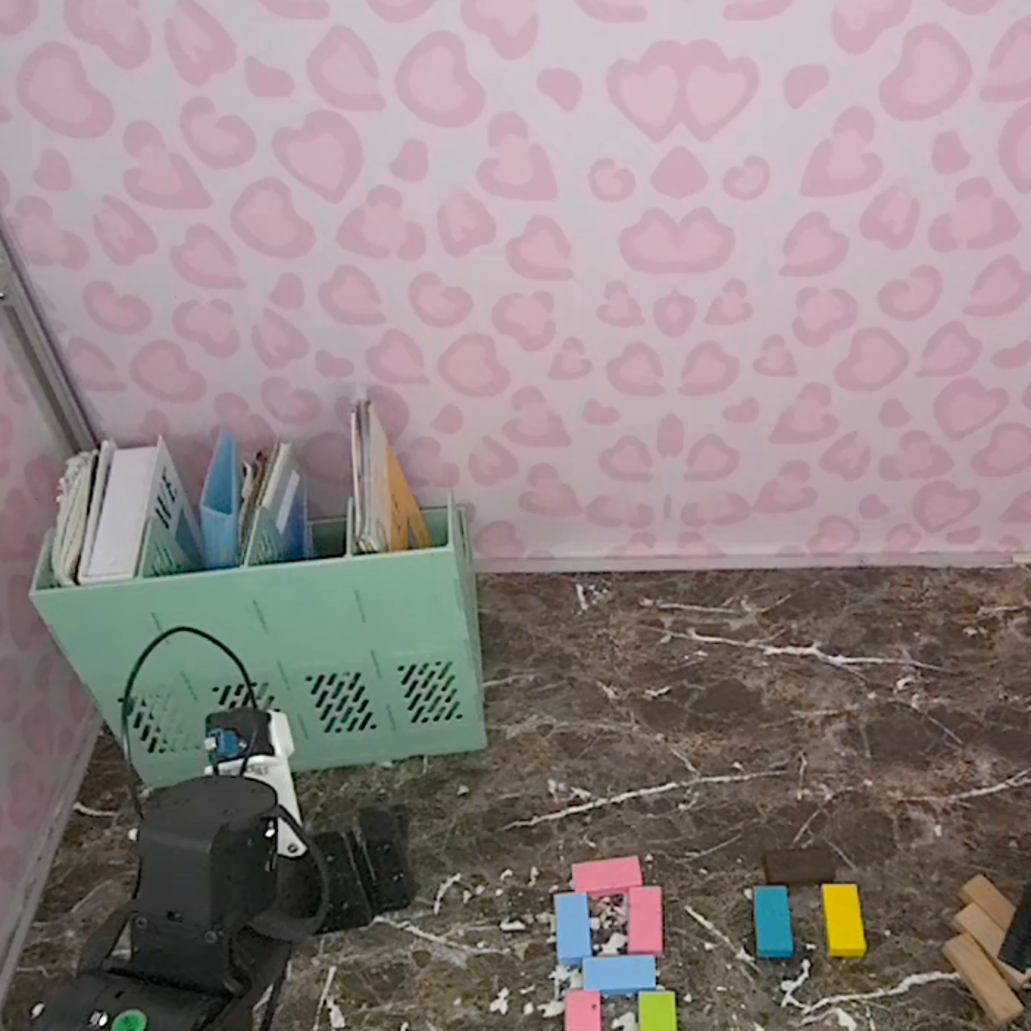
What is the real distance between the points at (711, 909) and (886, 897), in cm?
15.7
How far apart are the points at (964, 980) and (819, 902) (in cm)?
13.3
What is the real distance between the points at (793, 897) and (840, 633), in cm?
32.6
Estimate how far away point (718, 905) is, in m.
0.972
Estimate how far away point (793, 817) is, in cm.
102.9
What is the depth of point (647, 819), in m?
1.031
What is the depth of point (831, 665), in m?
1.148
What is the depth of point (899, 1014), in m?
0.910
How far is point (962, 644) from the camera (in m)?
1.170
